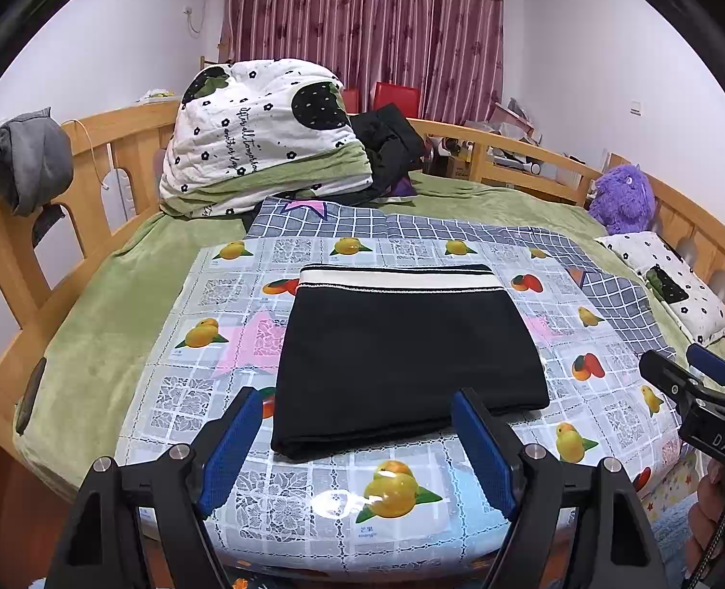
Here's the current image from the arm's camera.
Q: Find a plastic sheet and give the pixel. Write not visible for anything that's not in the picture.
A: x=313, y=503
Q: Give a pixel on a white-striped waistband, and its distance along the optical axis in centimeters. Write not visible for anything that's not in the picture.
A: x=395, y=278, 44.8 centimeters
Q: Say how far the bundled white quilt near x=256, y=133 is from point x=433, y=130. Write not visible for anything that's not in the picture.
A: 72.0 centimeters
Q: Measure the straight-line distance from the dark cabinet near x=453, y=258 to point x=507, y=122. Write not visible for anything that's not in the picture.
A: not visible
